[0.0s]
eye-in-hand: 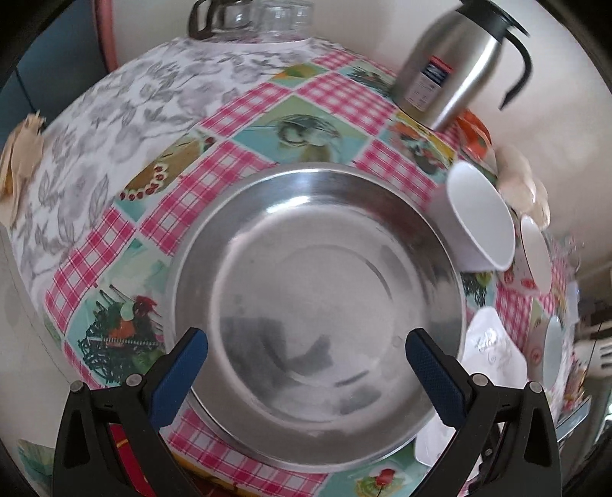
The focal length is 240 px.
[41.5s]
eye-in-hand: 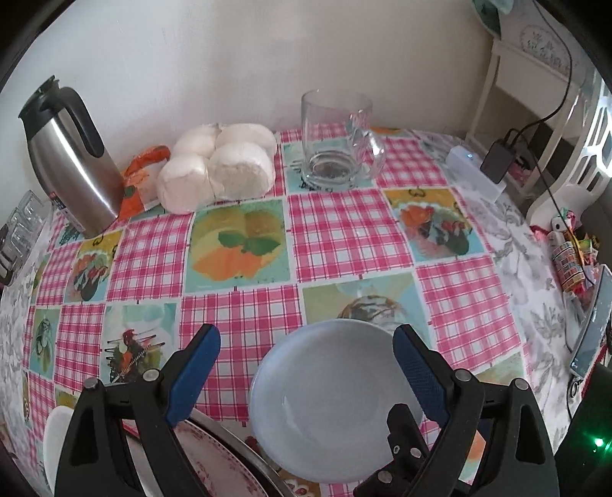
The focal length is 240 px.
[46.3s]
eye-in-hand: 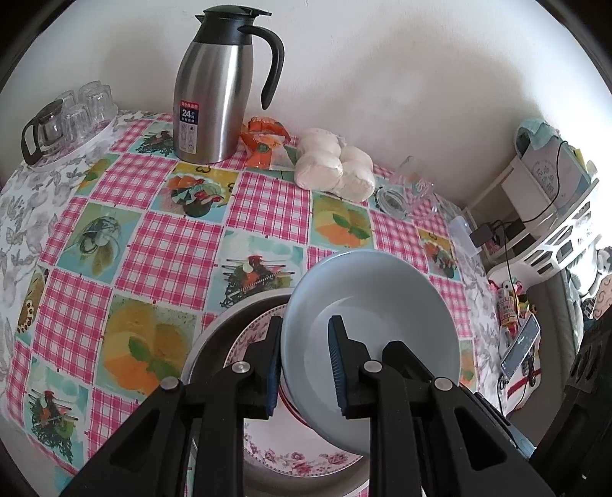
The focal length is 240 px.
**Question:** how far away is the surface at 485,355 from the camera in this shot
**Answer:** 0.371 meters

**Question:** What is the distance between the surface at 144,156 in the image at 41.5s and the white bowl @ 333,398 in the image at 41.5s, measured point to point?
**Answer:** 0.425 meters

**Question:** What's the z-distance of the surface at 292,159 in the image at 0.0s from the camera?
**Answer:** 0.215 meters

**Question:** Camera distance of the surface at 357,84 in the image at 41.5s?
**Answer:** 0.338 meters

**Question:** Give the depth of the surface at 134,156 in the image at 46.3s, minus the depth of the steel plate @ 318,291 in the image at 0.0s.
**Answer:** 0.130 meters

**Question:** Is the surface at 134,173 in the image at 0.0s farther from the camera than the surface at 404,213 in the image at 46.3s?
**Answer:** no

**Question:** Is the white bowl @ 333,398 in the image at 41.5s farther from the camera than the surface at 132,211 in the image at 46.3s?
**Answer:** no

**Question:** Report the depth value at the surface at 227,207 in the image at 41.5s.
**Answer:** 0.278 meters

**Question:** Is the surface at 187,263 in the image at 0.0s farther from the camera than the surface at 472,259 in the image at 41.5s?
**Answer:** no

